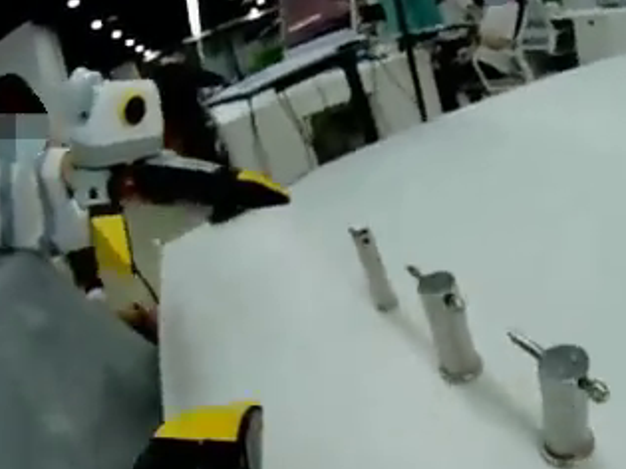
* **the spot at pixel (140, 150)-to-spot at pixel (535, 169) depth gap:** 8.4 cm
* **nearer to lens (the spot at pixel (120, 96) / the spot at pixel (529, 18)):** the spot at pixel (120, 96)
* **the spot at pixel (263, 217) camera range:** 56.3 cm
